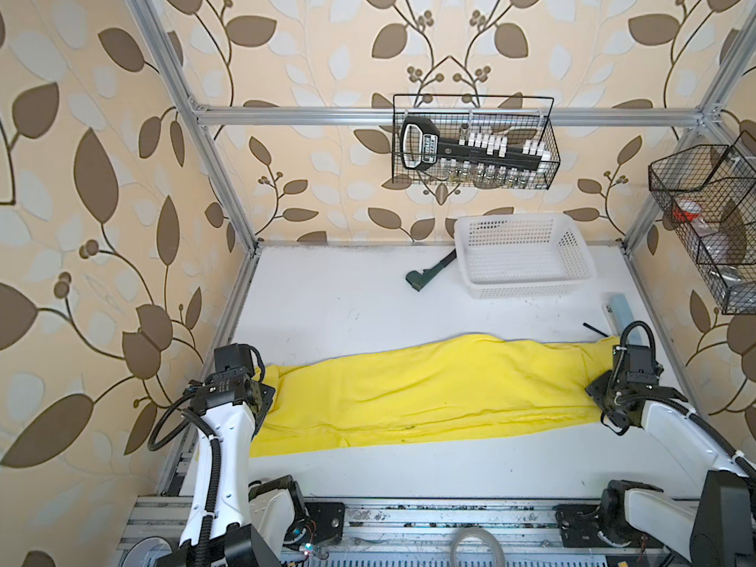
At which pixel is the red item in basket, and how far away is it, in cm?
(677, 213), 83.7 cm
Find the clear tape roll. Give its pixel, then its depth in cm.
(500, 558), 68.6 cm
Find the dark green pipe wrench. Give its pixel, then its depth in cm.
(417, 279), 112.8 cm
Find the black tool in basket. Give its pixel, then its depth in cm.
(423, 146), 86.6 cm
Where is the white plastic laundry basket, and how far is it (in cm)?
(521, 255), 120.7 cm
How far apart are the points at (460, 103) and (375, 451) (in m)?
0.806
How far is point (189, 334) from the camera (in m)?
0.966
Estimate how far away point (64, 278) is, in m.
0.619
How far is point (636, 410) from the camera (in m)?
0.633
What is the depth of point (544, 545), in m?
0.734
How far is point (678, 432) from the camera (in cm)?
54.3
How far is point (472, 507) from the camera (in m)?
0.786
